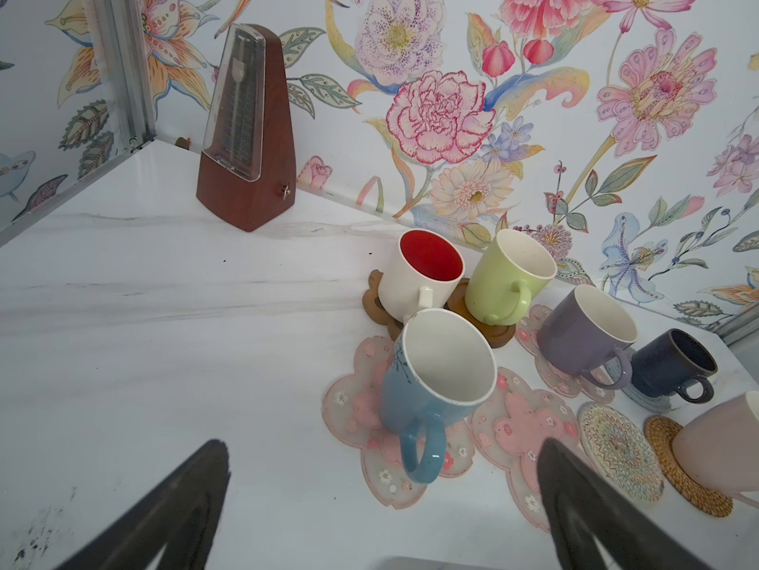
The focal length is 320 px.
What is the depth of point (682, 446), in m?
0.39
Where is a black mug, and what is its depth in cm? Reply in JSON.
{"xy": [673, 363], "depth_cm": 41.3}
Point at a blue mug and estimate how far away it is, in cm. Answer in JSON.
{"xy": [452, 381], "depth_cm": 29.1}
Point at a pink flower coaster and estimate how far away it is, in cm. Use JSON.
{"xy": [351, 402], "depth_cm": 31.2}
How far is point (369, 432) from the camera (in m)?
0.30
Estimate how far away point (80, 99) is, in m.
0.42
